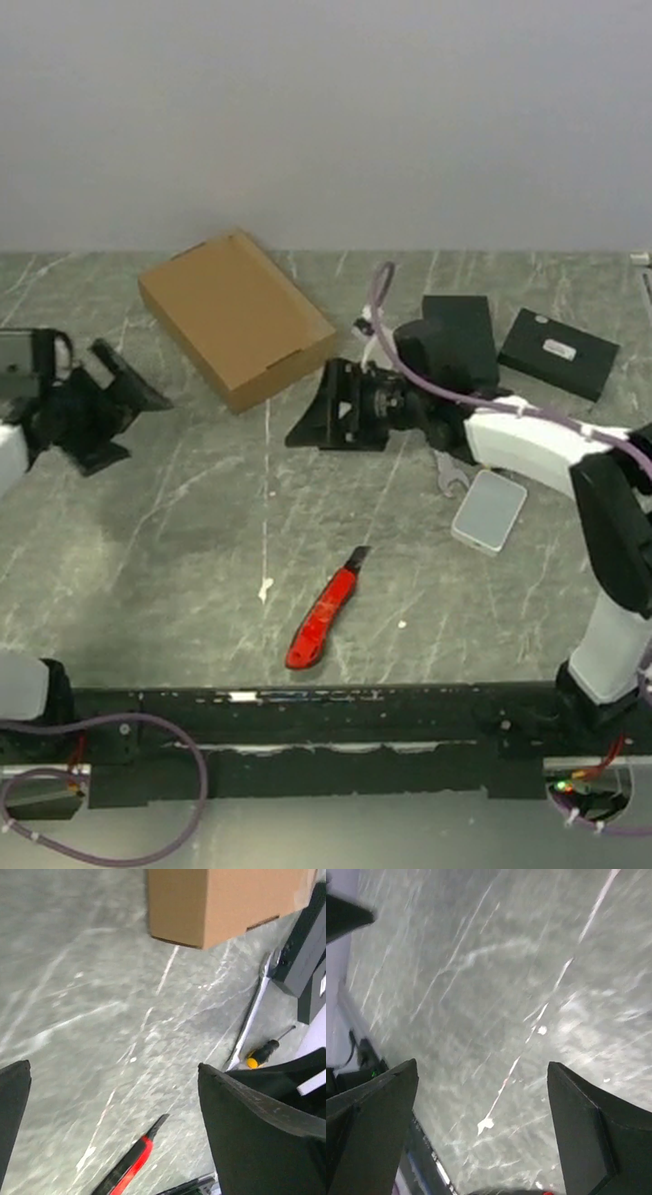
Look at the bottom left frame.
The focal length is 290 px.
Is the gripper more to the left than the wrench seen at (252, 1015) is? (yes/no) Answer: Yes.
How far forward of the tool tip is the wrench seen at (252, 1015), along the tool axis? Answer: I'd say 24.3 cm.
